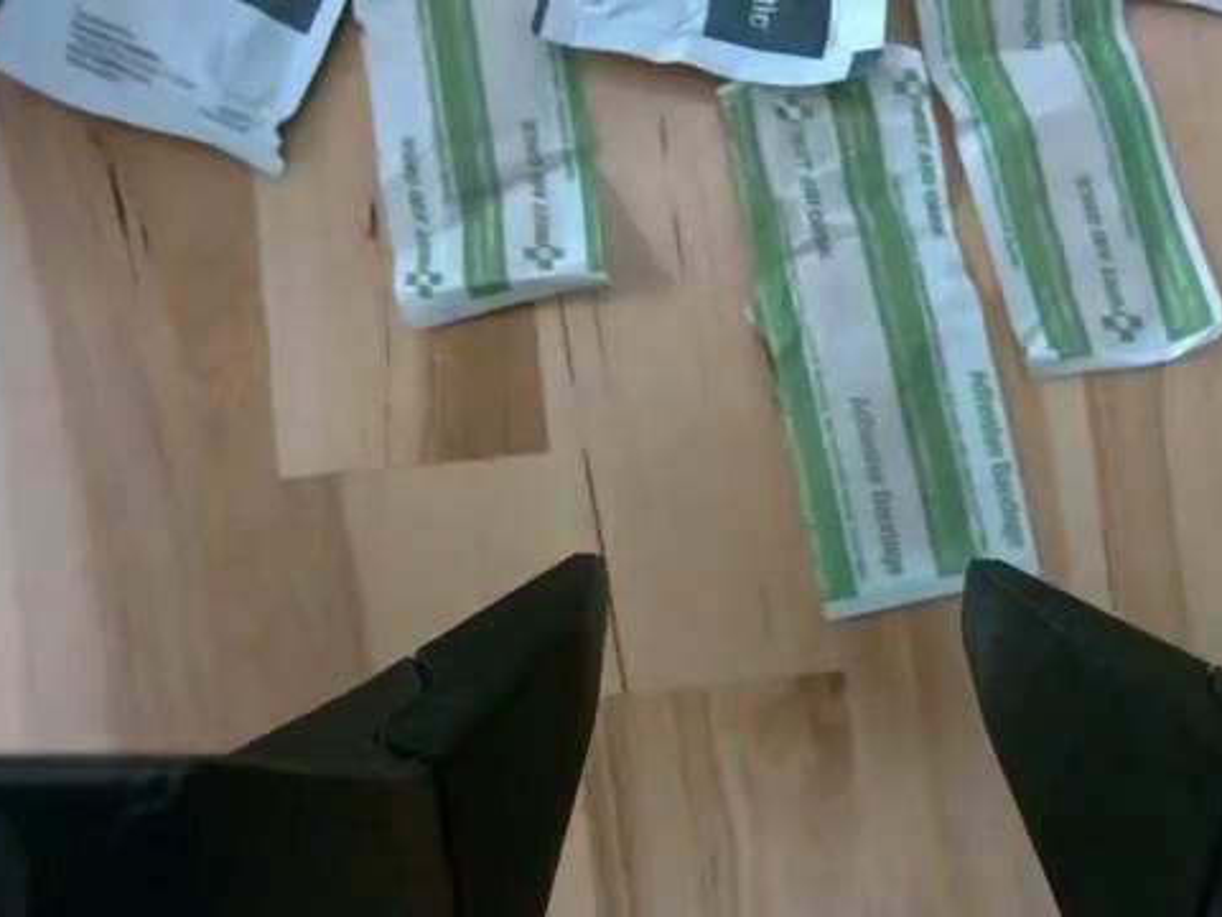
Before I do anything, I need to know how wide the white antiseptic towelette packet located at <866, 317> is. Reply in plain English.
Maybe 3.5cm.
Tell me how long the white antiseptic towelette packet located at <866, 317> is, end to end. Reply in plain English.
I'd guess 8.3cm.
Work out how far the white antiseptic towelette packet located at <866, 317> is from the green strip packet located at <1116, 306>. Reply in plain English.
About 4.0cm apart.
